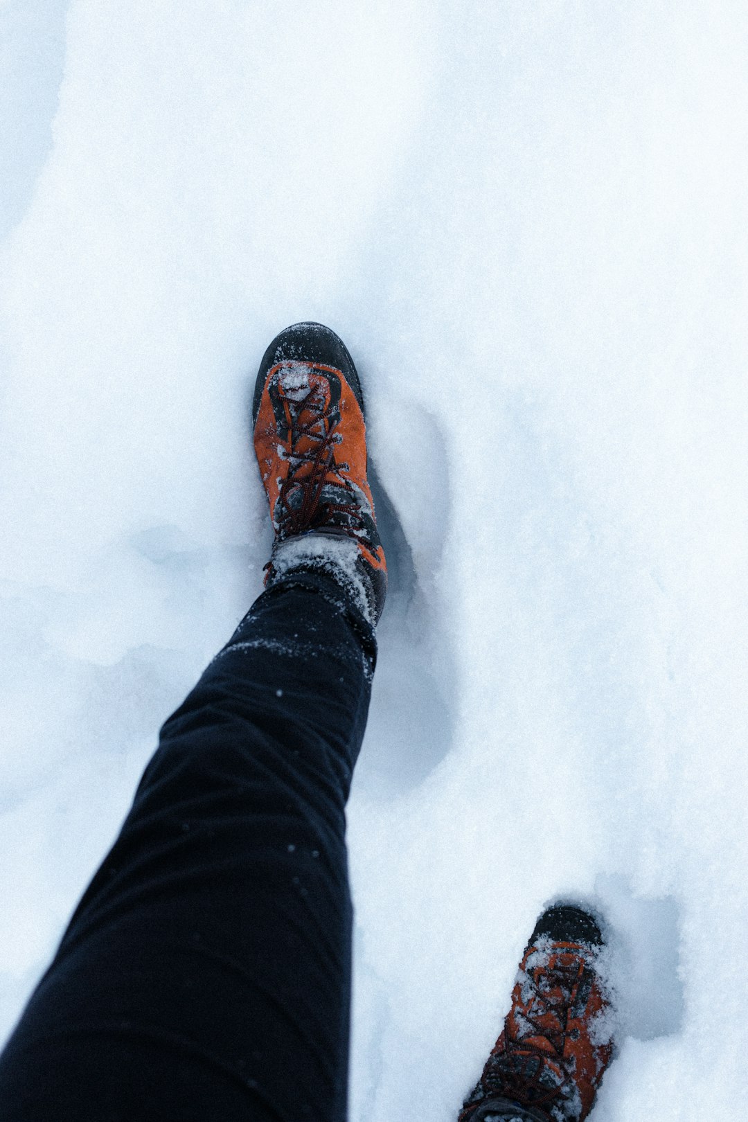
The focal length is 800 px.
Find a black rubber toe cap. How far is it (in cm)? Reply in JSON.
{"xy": [307, 352], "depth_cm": 75.7}
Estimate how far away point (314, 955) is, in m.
0.39
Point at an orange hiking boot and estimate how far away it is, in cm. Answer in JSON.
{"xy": [318, 462], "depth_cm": 77.5}
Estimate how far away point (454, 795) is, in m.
0.73
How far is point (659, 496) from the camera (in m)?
0.67
